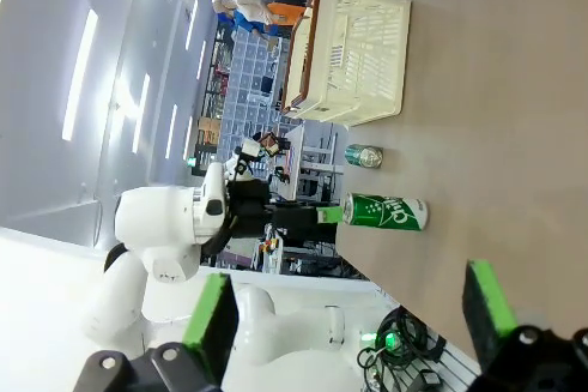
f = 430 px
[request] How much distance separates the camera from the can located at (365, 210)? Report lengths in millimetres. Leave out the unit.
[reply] 660
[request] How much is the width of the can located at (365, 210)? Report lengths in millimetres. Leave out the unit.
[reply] 49
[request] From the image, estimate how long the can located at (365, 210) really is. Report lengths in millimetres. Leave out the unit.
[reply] 139
